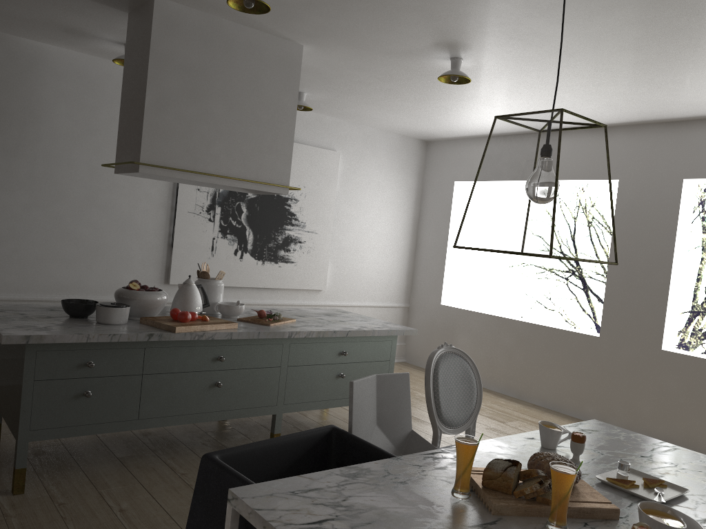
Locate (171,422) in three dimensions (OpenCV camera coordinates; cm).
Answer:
(-91, 79, 306)

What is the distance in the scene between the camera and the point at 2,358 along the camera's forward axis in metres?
3.03

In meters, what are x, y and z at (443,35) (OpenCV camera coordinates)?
(0.48, -1.20, 3.21)

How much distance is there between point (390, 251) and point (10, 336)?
4.27 m

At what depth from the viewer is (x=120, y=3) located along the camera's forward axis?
3.25 m

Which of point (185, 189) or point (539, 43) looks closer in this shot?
point (539, 43)

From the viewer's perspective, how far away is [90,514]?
2.56 metres

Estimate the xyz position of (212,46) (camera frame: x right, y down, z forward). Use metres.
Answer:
(-0.76, -1.17, 3.29)

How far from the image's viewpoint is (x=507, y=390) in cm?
554

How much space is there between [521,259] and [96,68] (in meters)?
4.08

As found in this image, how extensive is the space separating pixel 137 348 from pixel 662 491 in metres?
2.26

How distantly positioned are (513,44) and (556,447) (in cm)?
210

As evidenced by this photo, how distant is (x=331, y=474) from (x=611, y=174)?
4.00m

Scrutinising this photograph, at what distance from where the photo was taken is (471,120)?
5.22 metres

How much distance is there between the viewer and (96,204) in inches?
178

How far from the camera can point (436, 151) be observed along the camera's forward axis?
642 centimetres

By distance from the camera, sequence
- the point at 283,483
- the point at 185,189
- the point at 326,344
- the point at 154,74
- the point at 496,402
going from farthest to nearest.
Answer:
1. the point at 496,402
2. the point at 185,189
3. the point at 326,344
4. the point at 154,74
5. the point at 283,483

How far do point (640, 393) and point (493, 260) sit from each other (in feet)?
6.82

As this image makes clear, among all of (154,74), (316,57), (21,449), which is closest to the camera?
(21,449)

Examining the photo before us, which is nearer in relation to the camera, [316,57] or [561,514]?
[561,514]

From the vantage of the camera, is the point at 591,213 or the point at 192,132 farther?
the point at 591,213

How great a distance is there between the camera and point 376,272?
20.6 feet

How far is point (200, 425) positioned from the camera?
3.82 m
